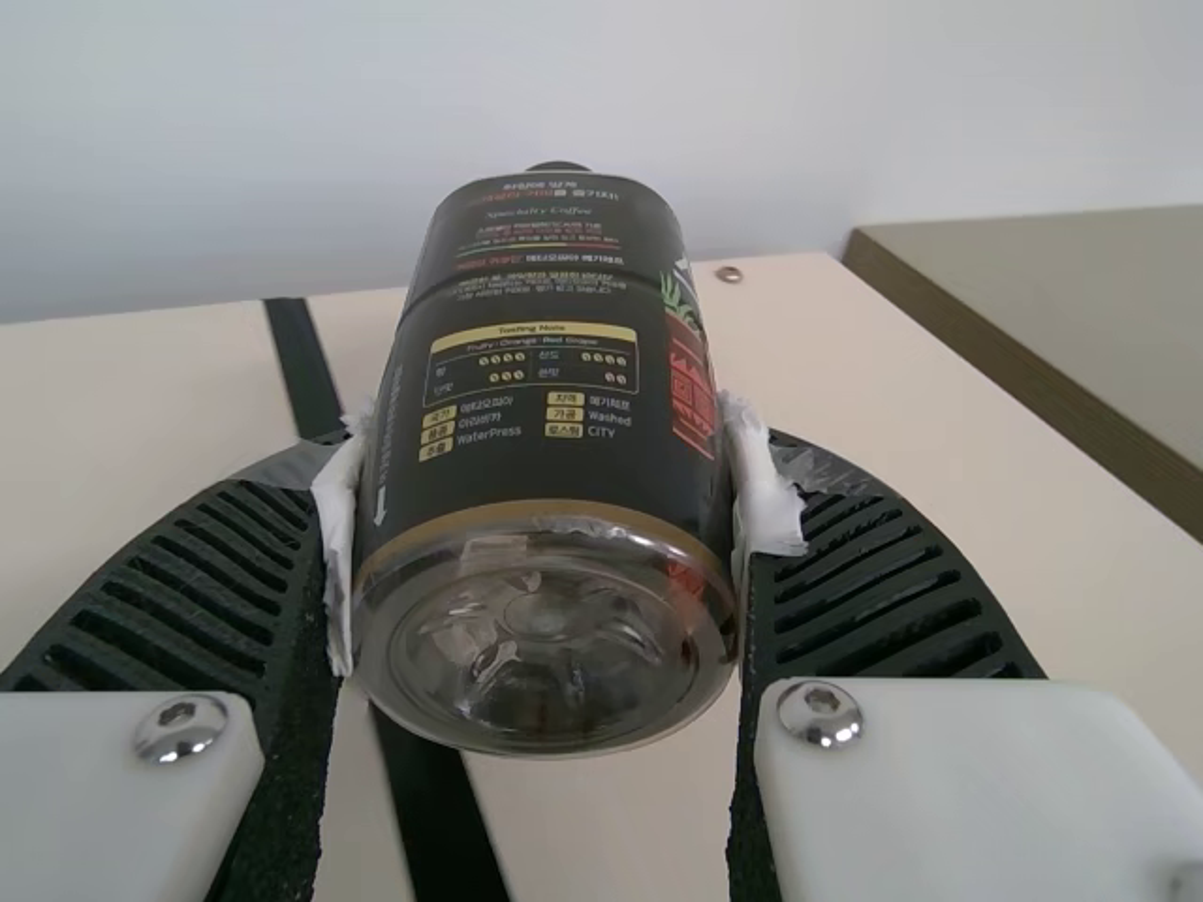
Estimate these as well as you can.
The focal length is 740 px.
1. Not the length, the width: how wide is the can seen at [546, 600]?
0.051 meters
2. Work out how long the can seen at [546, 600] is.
0.098 meters
